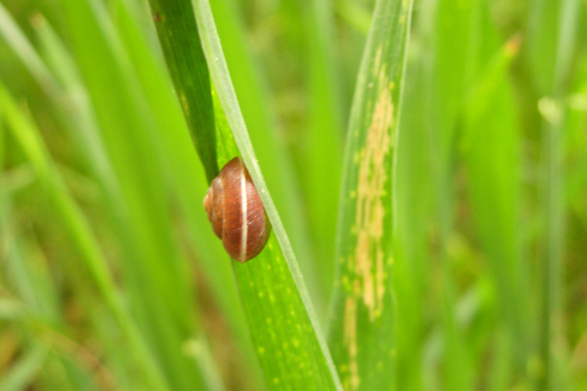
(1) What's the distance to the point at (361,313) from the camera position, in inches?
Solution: 4.0 in
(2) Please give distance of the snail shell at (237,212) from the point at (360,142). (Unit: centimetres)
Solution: 2.5 cm
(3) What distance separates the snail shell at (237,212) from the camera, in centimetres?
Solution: 7.9 cm
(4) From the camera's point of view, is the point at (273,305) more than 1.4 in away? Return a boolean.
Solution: true
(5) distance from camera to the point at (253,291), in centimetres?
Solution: 8.5 cm
